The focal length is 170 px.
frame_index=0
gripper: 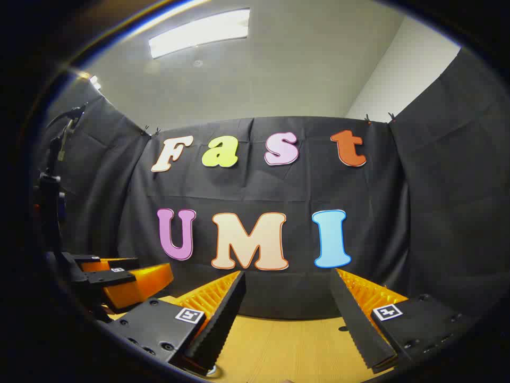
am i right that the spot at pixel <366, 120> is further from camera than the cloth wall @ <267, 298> Yes
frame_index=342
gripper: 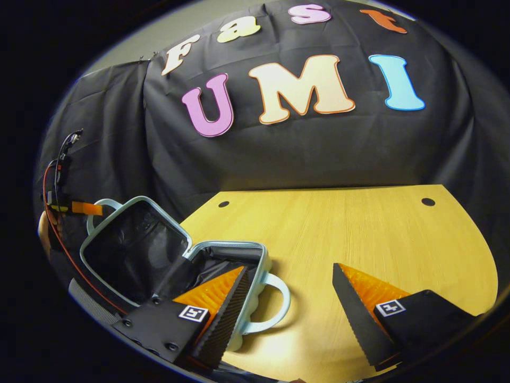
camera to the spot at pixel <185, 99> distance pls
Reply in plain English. Estimated at 26.4 inches.
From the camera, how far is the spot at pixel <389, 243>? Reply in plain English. Maybe 12.1 inches.
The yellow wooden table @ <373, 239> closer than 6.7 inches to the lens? No
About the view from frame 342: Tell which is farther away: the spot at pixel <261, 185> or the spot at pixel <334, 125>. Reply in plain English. Probably the spot at pixel <261, 185>.
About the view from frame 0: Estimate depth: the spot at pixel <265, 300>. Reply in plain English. Around 24.5 inches.
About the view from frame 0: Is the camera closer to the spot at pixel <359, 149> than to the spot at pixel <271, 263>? No
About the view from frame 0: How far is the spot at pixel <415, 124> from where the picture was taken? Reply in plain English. About 22.4 inches.
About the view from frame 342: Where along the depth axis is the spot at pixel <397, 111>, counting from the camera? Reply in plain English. Roughly 14.9 inches.
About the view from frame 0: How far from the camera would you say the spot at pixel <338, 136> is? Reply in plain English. Somewhere near 35.0 inches.
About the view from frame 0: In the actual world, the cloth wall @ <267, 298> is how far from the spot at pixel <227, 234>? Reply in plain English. ~15.3 inches
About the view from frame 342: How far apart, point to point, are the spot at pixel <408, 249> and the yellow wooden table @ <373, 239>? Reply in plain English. About 4.1 inches, straight-line.
